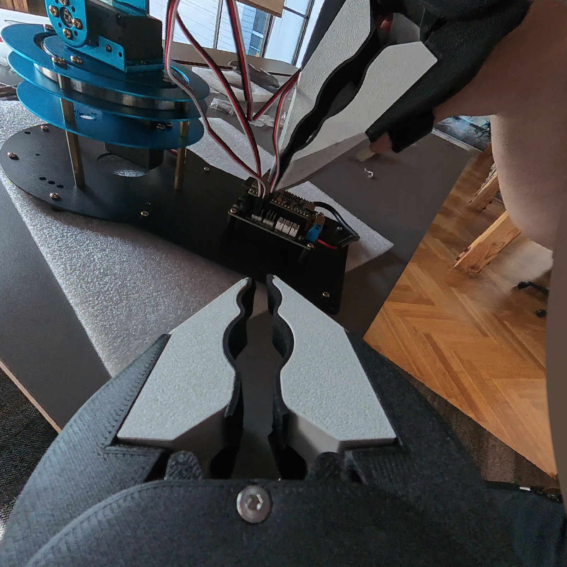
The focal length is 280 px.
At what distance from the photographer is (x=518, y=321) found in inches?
101.28

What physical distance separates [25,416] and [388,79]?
132.0cm

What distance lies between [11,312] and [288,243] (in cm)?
17.1

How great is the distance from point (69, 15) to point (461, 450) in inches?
10.27

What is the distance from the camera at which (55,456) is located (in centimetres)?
5.5

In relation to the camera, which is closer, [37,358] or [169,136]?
[37,358]

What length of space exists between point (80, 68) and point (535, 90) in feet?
0.88

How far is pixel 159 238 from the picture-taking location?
7.70 inches

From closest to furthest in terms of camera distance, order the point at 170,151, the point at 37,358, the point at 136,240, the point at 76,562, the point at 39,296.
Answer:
the point at 76,562 → the point at 37,358 → the point at 39,296 → the point at 136,240 → the point at 170,151

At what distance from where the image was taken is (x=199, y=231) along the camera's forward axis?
8.19 inches

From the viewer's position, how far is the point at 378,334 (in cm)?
182.1

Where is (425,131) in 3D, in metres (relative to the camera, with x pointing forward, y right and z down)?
(0.185, 0.083, -0.090)

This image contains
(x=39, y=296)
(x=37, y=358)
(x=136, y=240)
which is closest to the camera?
(x=37, y=358)

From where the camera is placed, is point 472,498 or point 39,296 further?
point 39,296

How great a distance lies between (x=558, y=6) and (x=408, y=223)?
22.4cm

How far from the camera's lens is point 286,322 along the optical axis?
10.0 centimetres

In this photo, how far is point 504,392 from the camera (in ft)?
6.05

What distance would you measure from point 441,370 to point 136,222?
6.534 feet

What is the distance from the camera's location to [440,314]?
7.326 feet

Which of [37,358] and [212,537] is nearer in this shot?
[212,537]

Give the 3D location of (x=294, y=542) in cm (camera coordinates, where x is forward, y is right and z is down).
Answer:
(4.3, 0.2, 4.1)

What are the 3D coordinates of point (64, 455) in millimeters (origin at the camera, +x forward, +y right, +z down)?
(55, -47, 37)

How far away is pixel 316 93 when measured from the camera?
0.17m
